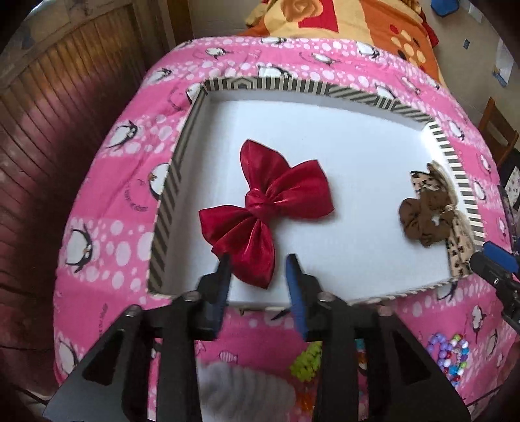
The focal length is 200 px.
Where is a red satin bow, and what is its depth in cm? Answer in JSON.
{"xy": [269, 210], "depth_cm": 14.3}
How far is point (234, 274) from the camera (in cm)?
13.3
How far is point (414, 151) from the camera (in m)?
0.20
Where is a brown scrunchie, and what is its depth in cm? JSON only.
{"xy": [422, 217], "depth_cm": 13.5}
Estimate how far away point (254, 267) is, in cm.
13.3
